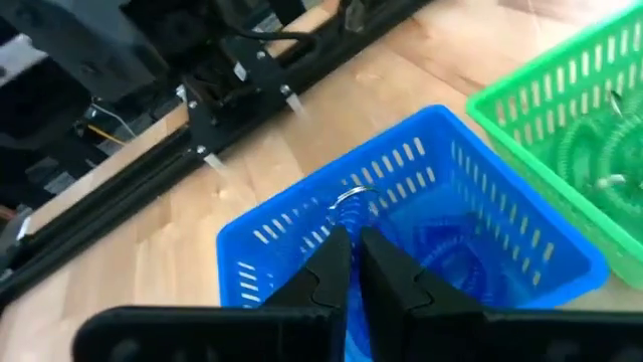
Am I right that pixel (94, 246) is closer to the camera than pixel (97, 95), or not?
no
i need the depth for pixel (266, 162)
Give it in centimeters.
about 31.3 centimetres
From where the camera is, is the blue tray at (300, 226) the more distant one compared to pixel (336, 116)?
no
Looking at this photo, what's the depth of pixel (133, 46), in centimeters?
about 13.3 centimetres
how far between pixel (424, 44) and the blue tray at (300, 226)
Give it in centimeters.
about 22.0 centimetres
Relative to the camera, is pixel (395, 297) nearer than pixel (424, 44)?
yes
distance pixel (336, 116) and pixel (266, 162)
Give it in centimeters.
about 7.9 centimetres
